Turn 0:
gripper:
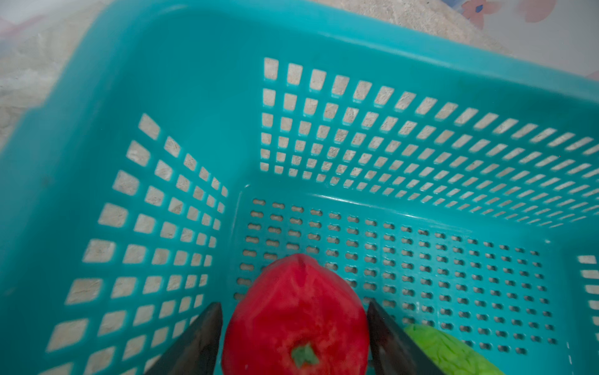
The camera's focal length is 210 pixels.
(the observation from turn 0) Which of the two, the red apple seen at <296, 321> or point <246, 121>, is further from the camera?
Point <246, 121>

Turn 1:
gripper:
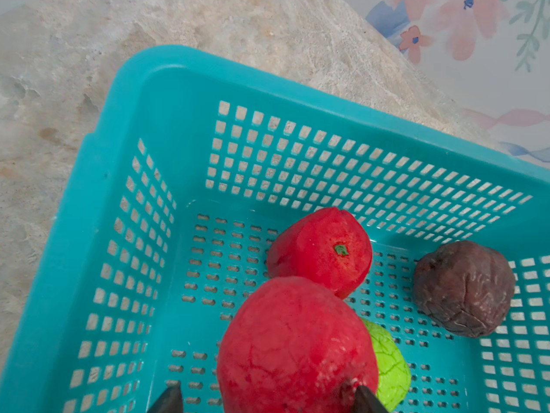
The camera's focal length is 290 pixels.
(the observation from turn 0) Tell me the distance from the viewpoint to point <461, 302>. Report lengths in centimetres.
16.0cm

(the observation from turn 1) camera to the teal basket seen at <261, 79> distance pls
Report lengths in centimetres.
17.0cm

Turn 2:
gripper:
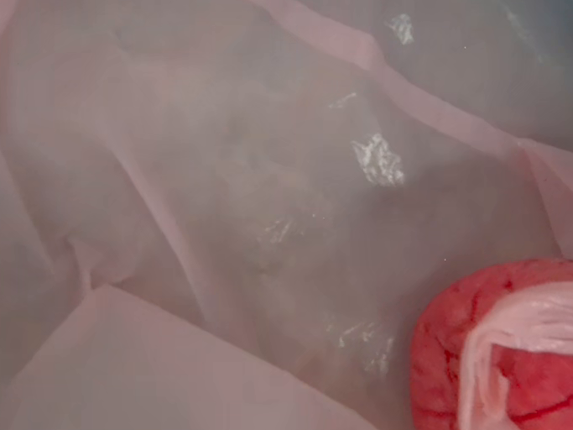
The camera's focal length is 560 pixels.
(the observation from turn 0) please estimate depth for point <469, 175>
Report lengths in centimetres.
13.4cm

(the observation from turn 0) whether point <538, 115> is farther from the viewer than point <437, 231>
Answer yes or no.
No

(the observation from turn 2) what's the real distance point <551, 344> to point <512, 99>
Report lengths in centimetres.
9.9cm

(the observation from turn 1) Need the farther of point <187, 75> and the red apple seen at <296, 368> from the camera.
Point <187, 75>

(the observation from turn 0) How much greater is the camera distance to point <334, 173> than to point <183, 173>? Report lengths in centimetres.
5.2cm

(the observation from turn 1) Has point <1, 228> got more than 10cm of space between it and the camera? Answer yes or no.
Yes

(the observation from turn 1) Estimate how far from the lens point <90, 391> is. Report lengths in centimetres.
12.0cm

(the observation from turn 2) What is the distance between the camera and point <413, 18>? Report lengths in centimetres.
18.6cm

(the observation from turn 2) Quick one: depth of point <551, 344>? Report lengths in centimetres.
12.1cm

